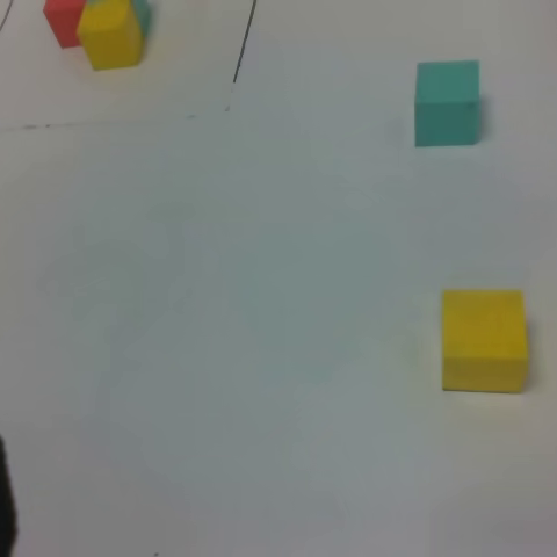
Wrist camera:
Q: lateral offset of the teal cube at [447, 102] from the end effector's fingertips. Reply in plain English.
Close to 12.2 centimeters to the right.
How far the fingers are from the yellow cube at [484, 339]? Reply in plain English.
The gap is 24.2 centimeters.
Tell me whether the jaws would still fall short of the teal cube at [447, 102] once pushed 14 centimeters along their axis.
Yes
